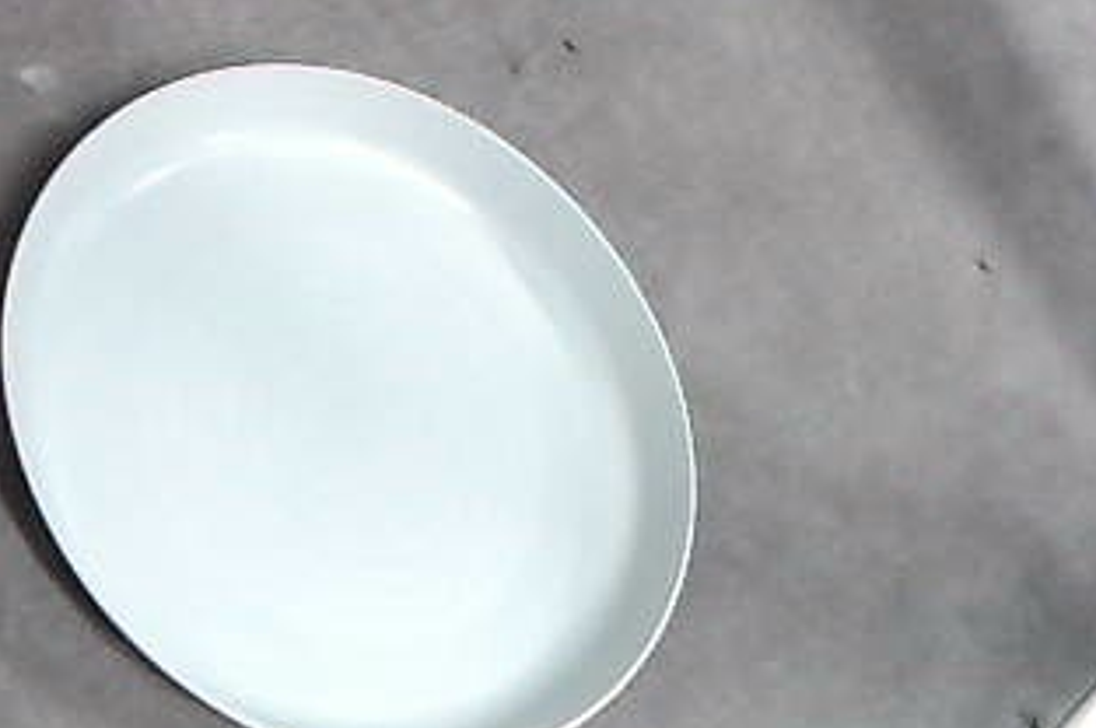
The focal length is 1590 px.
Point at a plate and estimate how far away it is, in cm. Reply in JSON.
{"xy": [341, 386], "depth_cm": 40.7}
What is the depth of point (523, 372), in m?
0.435
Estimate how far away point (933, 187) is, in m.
0.548
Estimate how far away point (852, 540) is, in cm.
47.6
